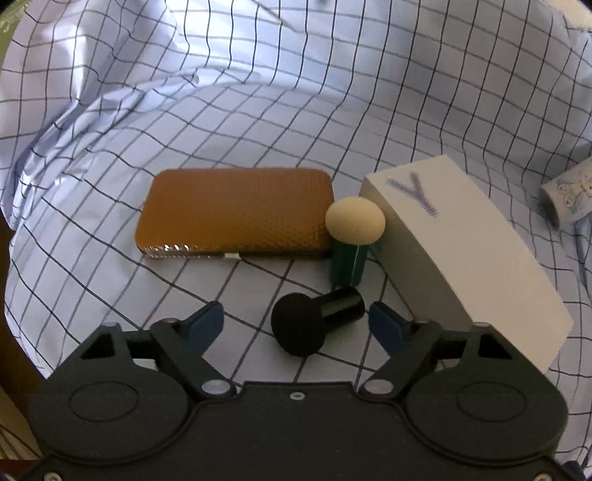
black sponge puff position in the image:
(299, 329)
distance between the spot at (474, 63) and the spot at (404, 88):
10.2 cm
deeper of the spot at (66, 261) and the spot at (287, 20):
The spot at (287, 20)
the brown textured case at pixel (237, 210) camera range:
19.0 cm
